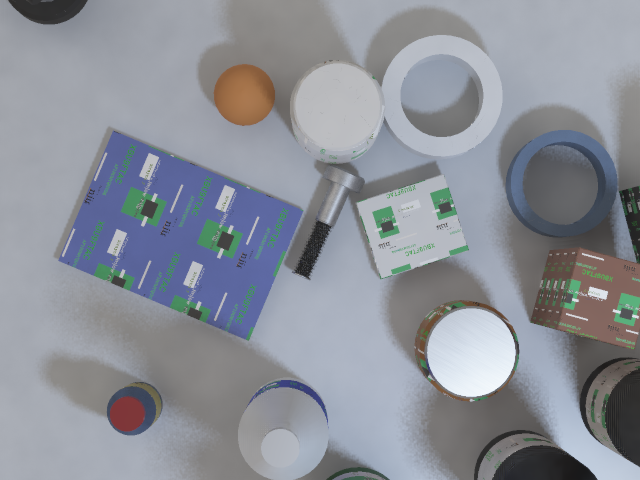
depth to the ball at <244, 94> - 1.71 metres
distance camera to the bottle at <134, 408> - 1.65 metres
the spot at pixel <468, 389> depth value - 1.64 metres
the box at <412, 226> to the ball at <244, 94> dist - 0.20 metres
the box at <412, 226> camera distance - 1.74 metres
